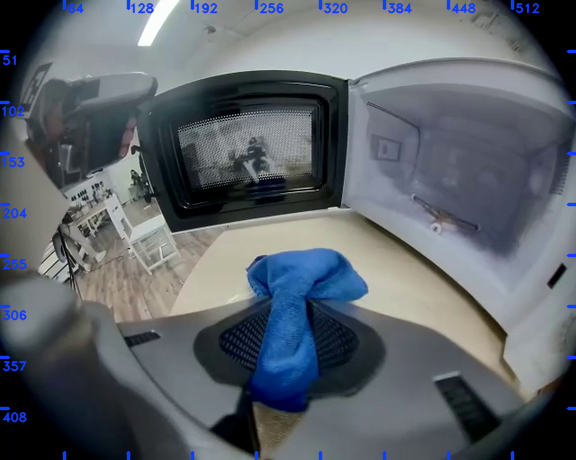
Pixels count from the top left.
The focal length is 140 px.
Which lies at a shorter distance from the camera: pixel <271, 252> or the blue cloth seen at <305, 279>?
The blue cloth seen at <305, 279>
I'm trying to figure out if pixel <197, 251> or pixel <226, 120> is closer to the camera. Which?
Pixel <226, 120>
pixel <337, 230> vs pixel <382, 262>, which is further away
Pixel <337, 230>
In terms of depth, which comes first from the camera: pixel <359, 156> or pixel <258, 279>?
Pixel <258, 279>
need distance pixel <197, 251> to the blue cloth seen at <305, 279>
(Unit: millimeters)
Approximately 1796 mm
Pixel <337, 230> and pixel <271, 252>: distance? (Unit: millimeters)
Approximately 116 mm
